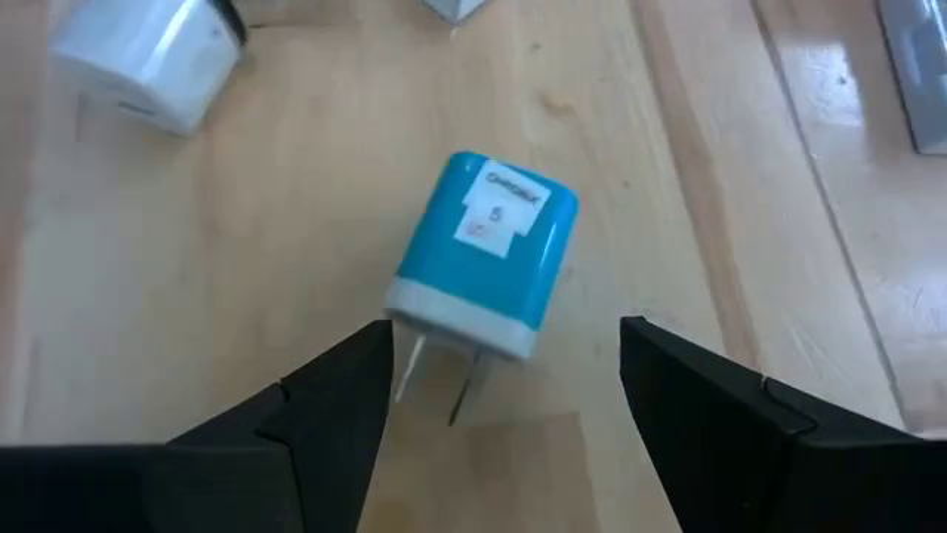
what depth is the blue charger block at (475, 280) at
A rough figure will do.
10 centimeters

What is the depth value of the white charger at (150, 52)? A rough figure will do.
11 centimeters

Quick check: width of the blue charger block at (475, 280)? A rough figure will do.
3 centimeters

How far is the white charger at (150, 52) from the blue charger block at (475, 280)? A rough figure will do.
10 centimeters

